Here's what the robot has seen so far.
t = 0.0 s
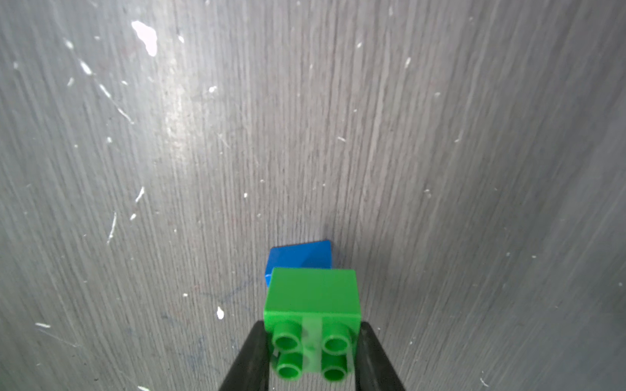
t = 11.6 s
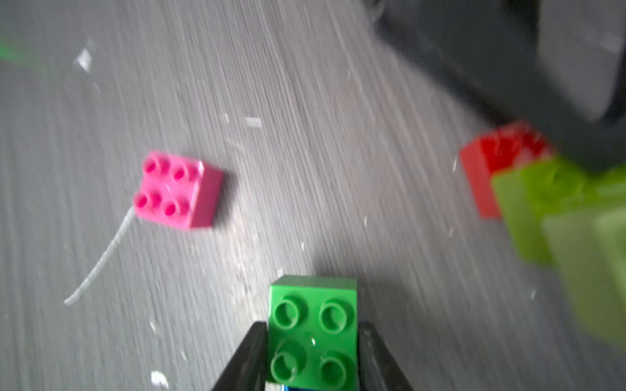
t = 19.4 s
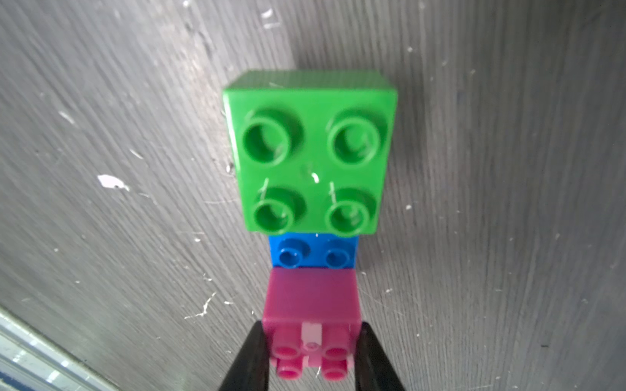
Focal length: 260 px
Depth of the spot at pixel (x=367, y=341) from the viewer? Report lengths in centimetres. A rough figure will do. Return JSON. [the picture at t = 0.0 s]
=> {"estimate_cm": 8}
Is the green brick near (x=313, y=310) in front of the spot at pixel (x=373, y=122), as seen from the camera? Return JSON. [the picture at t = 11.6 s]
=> {"estimate": true}
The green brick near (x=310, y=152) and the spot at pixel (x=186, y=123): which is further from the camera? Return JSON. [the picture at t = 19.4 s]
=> {"estimate": "spot at pixel (x=186, y=123)"}
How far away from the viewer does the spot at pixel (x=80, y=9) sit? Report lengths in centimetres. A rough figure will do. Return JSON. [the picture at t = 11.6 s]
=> {"estimate_cm": 17}
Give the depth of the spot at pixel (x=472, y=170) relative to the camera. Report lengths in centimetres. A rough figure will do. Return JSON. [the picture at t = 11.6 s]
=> {"estimate_cm": 11}
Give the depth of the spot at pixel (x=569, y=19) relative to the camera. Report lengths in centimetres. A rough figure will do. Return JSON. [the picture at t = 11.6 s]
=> {"estimate_cm": 11}
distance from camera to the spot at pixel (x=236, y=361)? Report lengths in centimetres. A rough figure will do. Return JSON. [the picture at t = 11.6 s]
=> {"estimate_cm": 8}
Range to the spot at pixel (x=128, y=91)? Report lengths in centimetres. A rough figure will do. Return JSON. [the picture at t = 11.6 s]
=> {"estimate_cm": 16}
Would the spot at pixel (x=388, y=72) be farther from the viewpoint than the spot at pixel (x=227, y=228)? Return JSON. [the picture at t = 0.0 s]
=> {"estimate": false}
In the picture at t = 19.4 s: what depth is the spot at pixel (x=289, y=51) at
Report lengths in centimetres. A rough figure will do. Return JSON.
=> {"estimate_cm": 7}
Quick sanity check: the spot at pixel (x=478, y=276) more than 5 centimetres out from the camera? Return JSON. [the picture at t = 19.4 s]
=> {"estimate": true}
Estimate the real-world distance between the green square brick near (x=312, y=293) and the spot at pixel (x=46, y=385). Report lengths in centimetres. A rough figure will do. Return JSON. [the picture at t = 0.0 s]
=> {"estimate_cm": 25}
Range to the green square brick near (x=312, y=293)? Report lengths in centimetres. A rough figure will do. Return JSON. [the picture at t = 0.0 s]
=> {"estimate_cm": 9}
